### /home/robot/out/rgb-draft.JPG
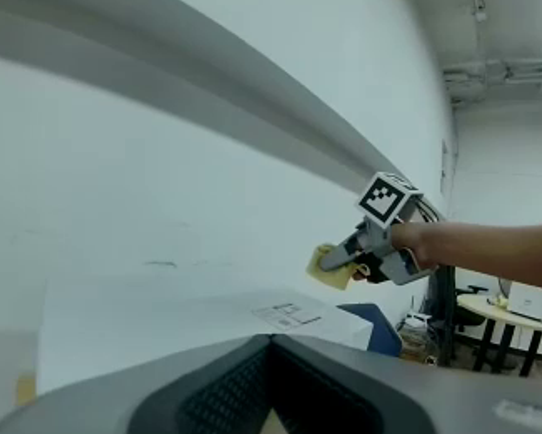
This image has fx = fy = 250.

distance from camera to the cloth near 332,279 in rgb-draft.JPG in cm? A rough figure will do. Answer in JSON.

{"result_cm": 43}

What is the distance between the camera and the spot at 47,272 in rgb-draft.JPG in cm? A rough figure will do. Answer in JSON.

{"result_cm": 38}

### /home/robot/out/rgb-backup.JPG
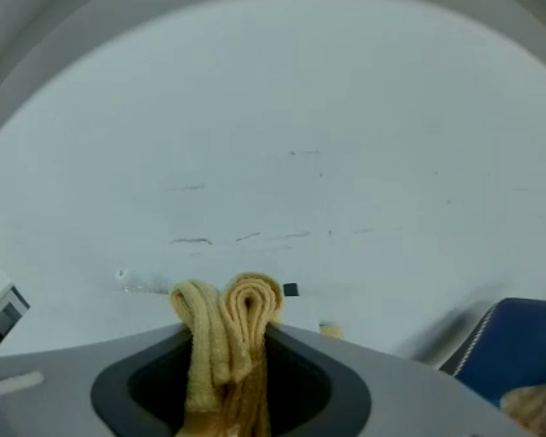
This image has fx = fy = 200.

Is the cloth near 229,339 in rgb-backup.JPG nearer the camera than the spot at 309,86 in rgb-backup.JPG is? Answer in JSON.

{"result": true}

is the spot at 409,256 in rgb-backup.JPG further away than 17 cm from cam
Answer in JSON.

{"result": true}

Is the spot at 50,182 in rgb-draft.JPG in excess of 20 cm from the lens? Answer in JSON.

{"result": true}

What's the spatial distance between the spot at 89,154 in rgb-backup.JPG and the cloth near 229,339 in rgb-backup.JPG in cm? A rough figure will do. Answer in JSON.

{"result_cm": 37}

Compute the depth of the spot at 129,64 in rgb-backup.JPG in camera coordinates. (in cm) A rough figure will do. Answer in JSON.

{"result_cm": 19}

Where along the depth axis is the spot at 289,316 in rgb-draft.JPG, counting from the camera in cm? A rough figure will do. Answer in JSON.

{"result_cm": 38}

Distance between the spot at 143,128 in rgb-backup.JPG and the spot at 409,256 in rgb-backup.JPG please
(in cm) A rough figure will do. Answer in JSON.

{"result_cm": 50}

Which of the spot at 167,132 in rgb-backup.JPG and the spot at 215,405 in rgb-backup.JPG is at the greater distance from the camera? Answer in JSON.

{"result": "spot at 167,132 in rgb-backup.JPG"}

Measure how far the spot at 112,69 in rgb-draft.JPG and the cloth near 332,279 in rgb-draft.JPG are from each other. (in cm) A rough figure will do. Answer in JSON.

{"result_cm": 61}

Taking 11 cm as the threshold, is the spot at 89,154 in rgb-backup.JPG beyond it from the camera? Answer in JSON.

{"result": true}

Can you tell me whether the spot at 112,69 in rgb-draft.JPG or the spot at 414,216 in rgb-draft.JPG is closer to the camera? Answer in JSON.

{"result": "spot at 414,216 in rgb-draft.JPG"}

